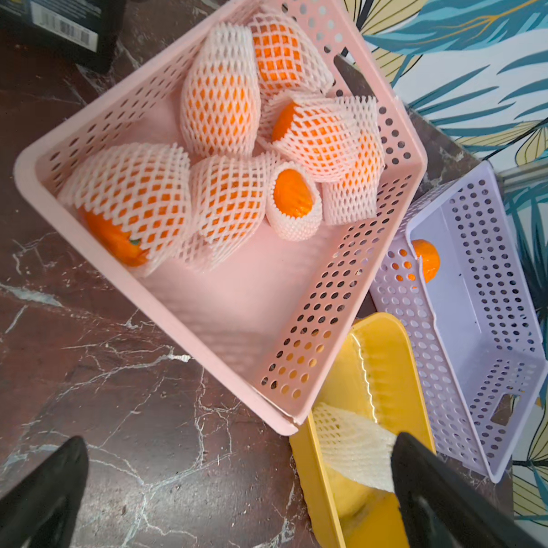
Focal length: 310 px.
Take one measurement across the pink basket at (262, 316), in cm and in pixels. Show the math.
Actual span ≈ 25.2 cm
Edge pixels: (144, 65), (372, 279)
Span in pixels = √((372 − 144)² + (279 − 65)²) = 313 px
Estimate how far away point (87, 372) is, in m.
0.247
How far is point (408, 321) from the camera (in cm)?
38.4
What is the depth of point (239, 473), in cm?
30.5
